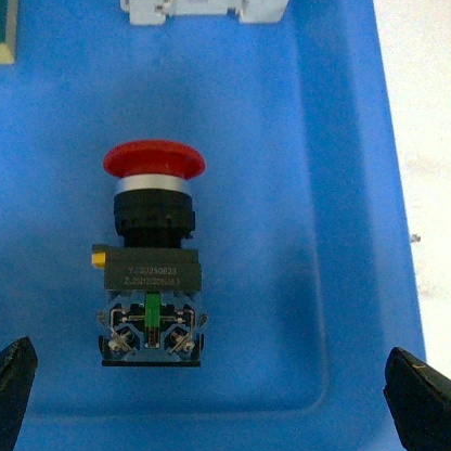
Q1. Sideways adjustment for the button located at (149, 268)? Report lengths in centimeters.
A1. left 1.4 cm

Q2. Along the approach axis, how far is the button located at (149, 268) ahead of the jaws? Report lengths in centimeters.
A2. 4.3 cm

